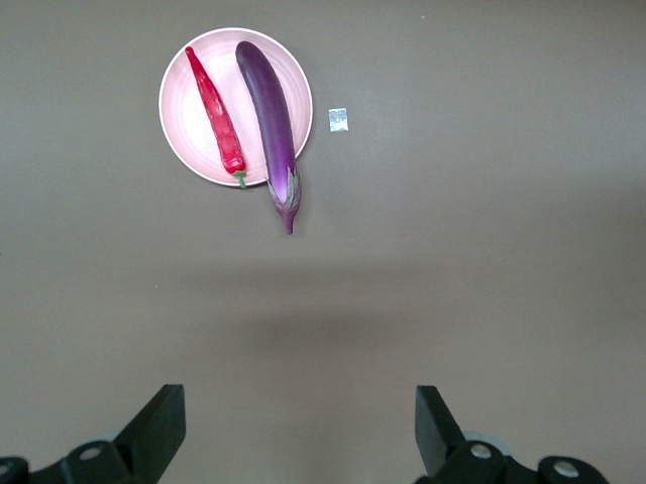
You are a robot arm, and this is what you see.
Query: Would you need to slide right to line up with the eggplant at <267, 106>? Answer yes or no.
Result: no
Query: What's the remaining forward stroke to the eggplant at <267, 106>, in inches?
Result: In the pointing direction, the distance still to close between the jaws and the eggplant at <267, 106> is 12.6 in.
